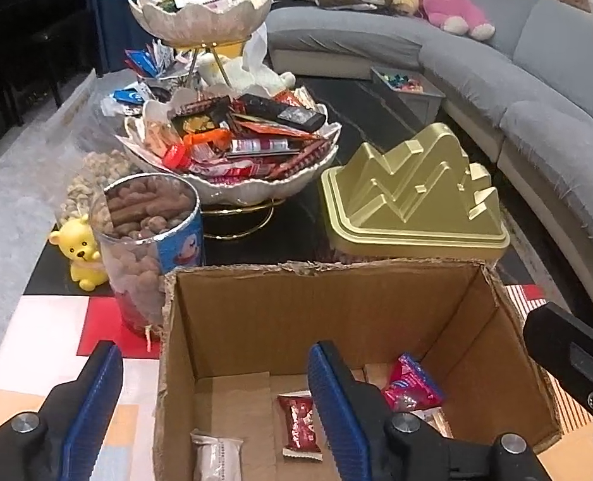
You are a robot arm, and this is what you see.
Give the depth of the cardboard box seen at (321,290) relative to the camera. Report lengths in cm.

From where the picture was taken, the cardboard box seen at (321,290) is about 26.6 centimetres away.

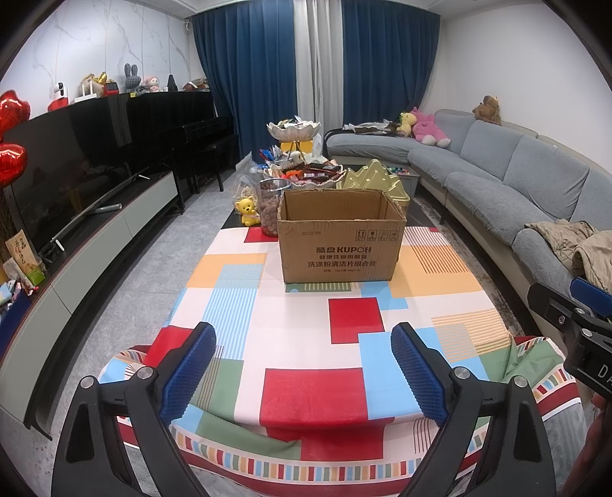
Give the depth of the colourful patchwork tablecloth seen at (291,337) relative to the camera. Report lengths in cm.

From where the picture was taken, the colourful patchwork tablecloth seen at (291,337) is about 38.9 centimetres away.

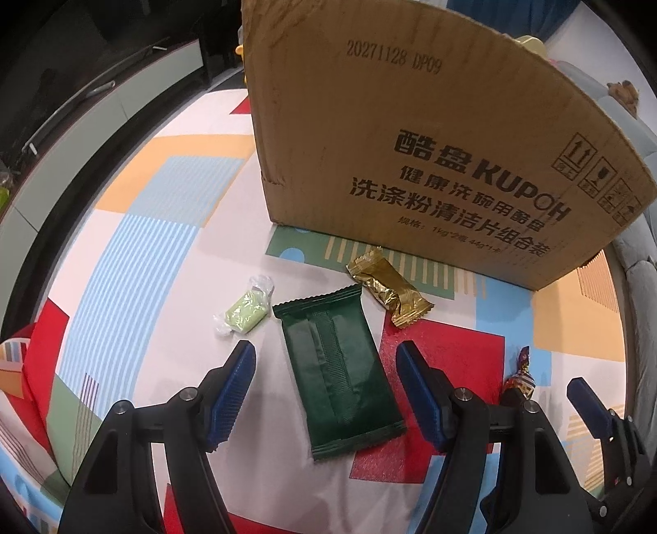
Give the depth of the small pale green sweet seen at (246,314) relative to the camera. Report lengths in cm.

From where the picture was taken, the small pale green sweet seen at (246,314) is about 13.9 centimetres away.

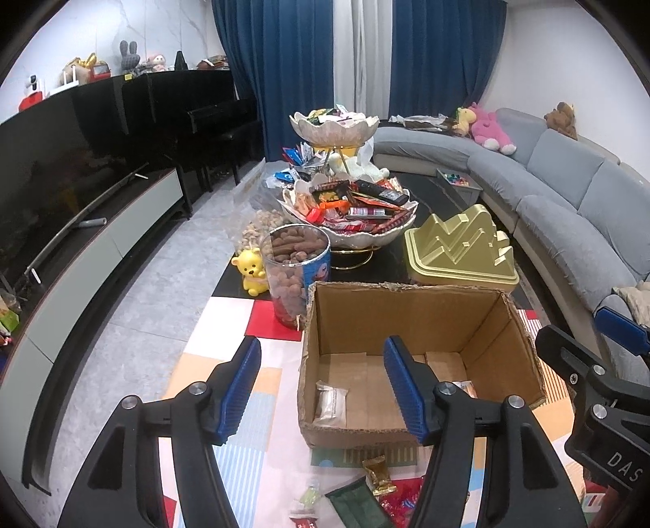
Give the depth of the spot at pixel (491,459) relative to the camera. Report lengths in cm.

From where the picture was taken, the spot at pixel (491,459) is about 5.1 centimetres away.

